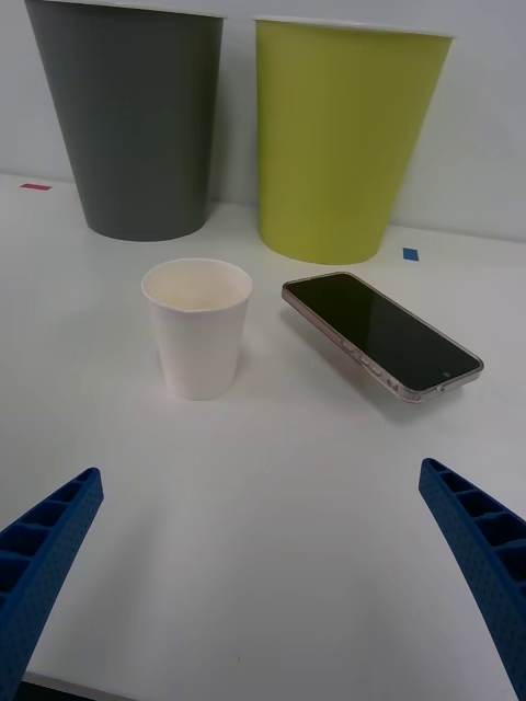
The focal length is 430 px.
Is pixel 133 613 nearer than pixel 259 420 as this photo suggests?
Yes

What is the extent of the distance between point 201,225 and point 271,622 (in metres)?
0.49

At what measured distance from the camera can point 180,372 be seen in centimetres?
29.4

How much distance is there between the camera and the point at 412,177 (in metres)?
0.60

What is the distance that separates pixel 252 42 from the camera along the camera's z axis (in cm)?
53.1

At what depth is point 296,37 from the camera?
0.38 m

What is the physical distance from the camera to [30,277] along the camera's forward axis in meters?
0.43

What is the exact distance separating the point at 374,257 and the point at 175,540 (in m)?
0.42

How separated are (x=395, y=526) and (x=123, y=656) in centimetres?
15.0

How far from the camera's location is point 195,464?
0.868 feet

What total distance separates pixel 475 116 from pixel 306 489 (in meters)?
0.54

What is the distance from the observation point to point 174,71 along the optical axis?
42.1 centimetres

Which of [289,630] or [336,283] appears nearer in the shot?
[289,630]

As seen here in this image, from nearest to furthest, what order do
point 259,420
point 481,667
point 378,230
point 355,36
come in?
point 481,667
point 259,420
point 355,36
point 378,230

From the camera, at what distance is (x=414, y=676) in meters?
0.18

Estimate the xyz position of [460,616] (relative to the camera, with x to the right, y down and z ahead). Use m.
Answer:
(0.096, 0.128, 0.205)

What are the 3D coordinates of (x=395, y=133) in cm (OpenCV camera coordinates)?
(13.4, -21.9, 42.8)

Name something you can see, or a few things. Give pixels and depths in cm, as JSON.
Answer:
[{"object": "paper cup", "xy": [197, 325], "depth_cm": 26.0}, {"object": "phone", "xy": [379, 332], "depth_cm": 33.2}]
